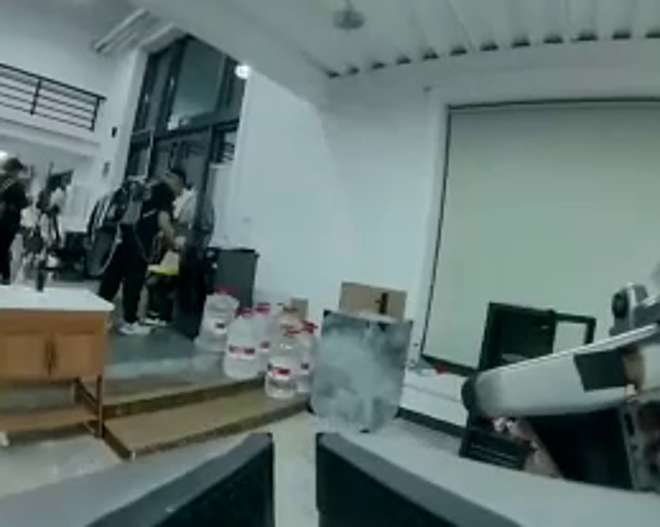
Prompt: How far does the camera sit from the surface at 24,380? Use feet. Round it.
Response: 5

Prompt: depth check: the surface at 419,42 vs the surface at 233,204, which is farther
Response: surface at 233,204

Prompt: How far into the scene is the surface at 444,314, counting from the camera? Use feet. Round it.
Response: 10

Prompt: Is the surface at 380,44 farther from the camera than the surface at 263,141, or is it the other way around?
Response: surface at 263,141

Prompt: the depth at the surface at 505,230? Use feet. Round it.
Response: 10

